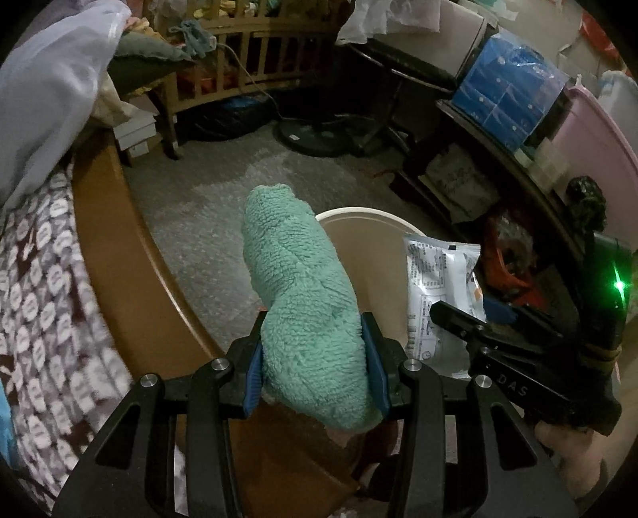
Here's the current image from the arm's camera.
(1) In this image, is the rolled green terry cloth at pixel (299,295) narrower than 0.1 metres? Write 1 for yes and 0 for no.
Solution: 1
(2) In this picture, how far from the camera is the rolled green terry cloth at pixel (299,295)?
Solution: 10.2 centimetres
